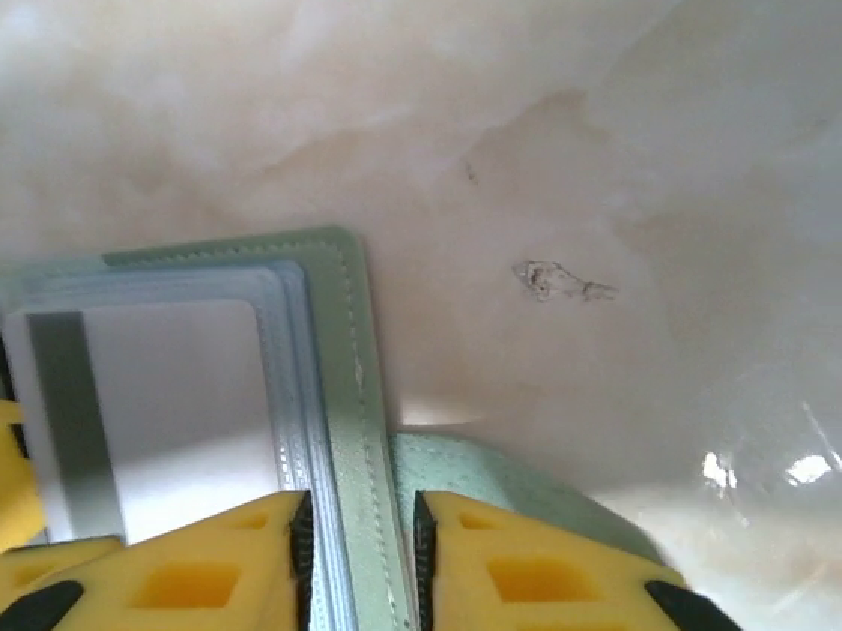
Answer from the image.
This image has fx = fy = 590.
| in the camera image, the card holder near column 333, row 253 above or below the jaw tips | above |
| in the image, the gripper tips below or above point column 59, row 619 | above |
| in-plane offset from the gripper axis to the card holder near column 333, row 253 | left 0.6 cm and up 3.2 cm |
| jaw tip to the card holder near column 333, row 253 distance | 4.7 cm |
